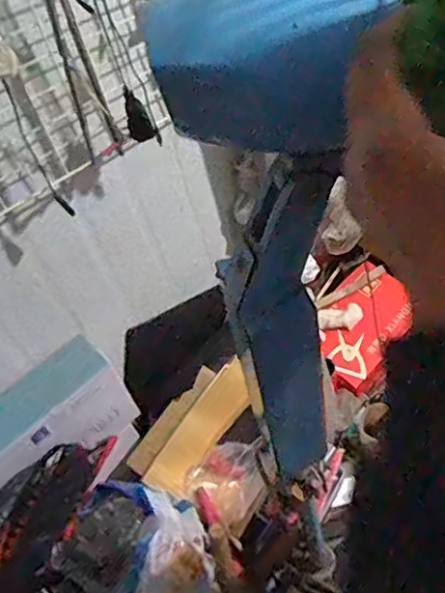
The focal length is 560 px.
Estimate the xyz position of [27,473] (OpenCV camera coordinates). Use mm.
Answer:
(-288, 260, 1027)

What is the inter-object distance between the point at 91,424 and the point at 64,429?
0.160ft

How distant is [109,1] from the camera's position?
0.779 m

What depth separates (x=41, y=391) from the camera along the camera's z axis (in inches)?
42.84

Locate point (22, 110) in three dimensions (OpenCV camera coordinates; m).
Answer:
(-0.256, -0.255, 0.772)

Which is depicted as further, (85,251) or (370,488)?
(85,251)

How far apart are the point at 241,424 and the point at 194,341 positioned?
20.0 cm

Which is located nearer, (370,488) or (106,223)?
(370,488)

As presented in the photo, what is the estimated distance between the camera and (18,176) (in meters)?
0.849

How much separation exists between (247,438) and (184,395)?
15.9cm

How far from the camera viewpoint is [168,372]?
1.238 m

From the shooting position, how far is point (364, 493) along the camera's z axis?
88.9cm

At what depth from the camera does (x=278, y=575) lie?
1.153 metres

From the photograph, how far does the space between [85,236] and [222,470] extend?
54.3cm

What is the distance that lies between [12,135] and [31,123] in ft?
0.098

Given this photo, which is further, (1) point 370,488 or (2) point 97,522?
(2) point 97,522

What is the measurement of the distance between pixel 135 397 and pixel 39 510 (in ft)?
0.842

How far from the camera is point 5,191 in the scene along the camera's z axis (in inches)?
33.68

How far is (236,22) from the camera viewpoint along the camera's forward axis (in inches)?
12.16

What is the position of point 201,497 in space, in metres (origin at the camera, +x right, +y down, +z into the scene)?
(-0.021, 0.367, 1.193)

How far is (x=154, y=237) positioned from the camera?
111.9 cm
